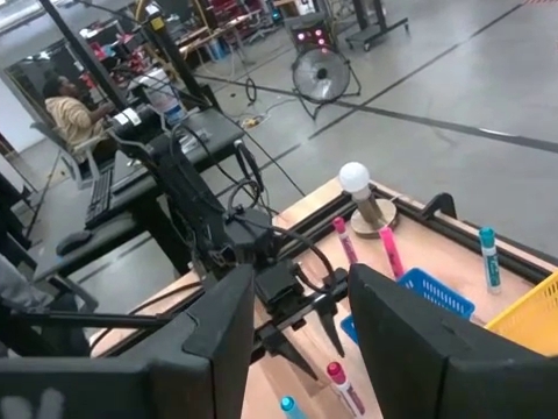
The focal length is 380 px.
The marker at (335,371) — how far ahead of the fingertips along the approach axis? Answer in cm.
24.8 cm forward.

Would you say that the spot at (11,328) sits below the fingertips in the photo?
Yes.

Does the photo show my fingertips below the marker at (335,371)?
No.

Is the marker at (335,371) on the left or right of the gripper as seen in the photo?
Right for the marker at (335,371).

